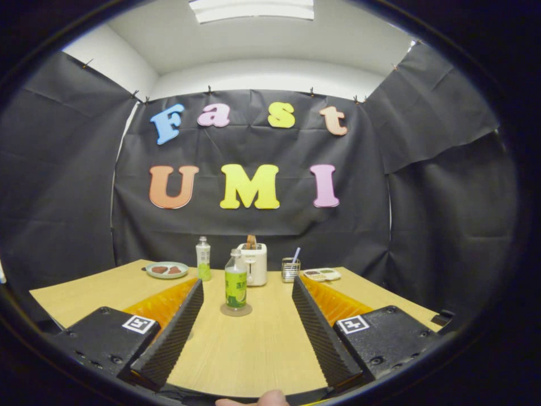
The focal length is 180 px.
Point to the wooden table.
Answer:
[245, 349]

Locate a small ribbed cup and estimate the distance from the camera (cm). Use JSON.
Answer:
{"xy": [289, 270], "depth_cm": 71.1}

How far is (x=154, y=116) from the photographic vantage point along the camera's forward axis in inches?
40.65

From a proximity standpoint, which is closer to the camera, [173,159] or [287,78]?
[173,159]

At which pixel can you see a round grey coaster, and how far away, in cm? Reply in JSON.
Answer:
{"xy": [235, 310], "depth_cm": 42.2}

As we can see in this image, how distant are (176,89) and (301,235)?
1.76m

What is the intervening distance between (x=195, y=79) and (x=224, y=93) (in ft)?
1.83

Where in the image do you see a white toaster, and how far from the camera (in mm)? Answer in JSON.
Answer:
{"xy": [254, 263], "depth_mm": 644}

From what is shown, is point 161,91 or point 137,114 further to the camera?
point 161,91

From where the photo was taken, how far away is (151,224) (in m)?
0.90

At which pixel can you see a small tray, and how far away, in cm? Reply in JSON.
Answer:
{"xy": [322, 274], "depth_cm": 72.6}

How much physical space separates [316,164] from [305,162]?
7.6cm

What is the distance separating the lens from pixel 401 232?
2.706 ft

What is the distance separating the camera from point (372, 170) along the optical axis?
1.00 metres

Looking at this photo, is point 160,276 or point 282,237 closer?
point 160,276

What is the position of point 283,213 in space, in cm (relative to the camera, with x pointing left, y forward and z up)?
(-7.5, 102.0, -6.7)

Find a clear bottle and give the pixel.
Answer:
(235, 287)

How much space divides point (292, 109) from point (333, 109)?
0.32 m

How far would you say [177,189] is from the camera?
3.182ft

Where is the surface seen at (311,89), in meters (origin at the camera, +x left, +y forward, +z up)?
(-0.372, 1.178, 1.059)

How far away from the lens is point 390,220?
937 mm

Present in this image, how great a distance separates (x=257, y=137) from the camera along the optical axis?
1.07 metres

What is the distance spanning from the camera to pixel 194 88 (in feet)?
3.85
